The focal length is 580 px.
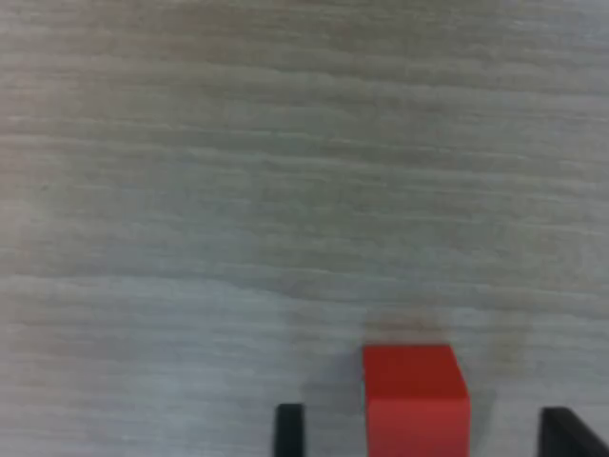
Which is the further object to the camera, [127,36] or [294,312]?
[294,312]

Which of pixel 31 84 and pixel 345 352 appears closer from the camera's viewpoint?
pixel 31 84

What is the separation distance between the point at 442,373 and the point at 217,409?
7.1 centimetres

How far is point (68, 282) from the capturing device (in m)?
0.168

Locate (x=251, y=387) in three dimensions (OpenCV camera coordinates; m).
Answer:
(-0.016, 0.048, 0.178)

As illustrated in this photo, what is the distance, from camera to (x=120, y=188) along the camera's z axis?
0.517 ft

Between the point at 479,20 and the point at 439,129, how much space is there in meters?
0.027

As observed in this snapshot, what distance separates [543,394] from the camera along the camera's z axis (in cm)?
17.3

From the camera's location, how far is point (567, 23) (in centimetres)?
13.7

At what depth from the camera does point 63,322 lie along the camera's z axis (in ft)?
0.568

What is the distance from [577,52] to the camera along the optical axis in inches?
5.49

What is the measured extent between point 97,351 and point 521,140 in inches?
5.28

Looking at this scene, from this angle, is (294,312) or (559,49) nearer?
(559,49)

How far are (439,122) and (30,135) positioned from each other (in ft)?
0.347

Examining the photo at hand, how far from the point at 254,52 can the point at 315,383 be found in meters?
0.097

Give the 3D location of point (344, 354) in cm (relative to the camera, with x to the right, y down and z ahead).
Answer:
(1.2, 3.7, 17.2)

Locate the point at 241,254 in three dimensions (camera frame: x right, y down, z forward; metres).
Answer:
(-0.017, 0.007, 0.163)

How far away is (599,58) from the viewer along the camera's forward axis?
14.0cm

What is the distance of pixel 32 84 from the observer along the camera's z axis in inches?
5.88

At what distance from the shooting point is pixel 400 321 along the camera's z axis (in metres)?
0.167

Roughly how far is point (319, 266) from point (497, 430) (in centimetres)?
7.6
